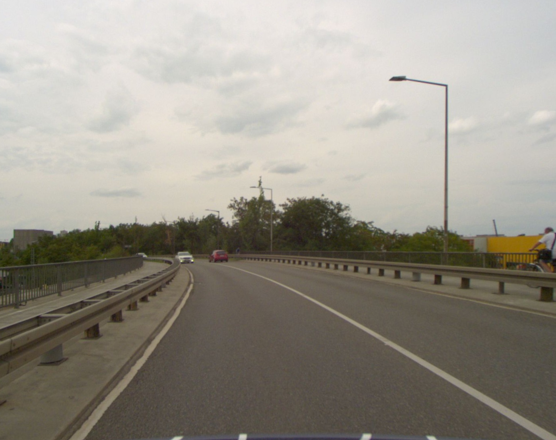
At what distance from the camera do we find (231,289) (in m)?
14.4

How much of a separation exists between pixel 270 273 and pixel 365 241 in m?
28.8

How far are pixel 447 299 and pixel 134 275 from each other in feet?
55.2

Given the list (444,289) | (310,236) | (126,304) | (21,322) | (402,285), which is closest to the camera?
(126,304)

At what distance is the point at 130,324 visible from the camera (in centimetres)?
716

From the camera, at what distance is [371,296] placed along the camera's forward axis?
10018 millimetres

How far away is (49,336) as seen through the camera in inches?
164

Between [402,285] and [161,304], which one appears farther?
[402,285]

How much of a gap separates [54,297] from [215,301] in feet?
15.3

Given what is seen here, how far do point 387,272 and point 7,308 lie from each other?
14.1 meters

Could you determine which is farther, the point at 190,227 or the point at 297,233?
the point at 190,227

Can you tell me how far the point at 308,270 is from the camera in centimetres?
1977

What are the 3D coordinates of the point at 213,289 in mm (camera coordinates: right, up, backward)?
(-2608, -2780, -14228)

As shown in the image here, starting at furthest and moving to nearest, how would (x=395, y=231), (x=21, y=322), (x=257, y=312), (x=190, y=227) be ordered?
(x=190, y=227)
(x=395, y=231)
(x=257, y=312)
(x=21, y=322)

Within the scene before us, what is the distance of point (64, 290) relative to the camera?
10.6 meters

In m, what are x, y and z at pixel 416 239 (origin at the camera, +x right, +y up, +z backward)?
(18.72, -2.71, -52.11)

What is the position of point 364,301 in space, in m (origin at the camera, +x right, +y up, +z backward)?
(2.14, -2.05, -9.32)

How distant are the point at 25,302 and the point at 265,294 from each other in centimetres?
692

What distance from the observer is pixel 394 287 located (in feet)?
39.4

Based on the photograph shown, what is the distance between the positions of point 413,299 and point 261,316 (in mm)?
4041

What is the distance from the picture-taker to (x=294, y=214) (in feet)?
149

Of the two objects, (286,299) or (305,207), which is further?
(305,207)

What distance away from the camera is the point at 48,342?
3546 millimetres
